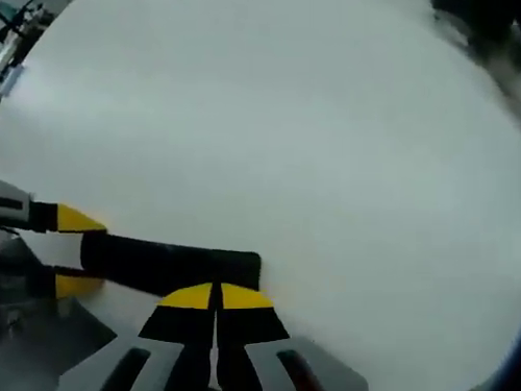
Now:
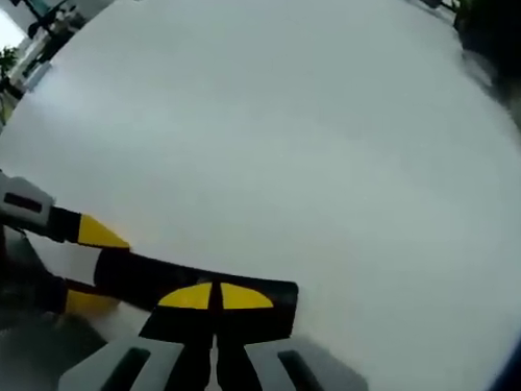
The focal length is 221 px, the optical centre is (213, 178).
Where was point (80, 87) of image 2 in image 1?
[52, 84]
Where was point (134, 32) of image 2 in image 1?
[100, 23]
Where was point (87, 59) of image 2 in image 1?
[57, 56]
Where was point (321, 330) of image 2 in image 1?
[290, 294]
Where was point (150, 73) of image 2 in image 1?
[114, 62]
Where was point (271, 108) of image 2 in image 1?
[226, 81]
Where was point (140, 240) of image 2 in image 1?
[114, 220]
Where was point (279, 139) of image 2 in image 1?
[234, 109]
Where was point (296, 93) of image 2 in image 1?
[251, 63]
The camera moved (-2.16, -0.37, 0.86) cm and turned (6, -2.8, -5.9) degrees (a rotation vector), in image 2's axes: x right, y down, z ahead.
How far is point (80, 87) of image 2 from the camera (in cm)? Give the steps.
Same point in image 1: (52, 84)
Lens distortion: too large to triangulate
Depth: about 31.6 cm
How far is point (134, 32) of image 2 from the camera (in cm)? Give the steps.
Same point in image 1: (100, 23)
Lens distortion: too large to triangulate
Depth: about 34.2 cm
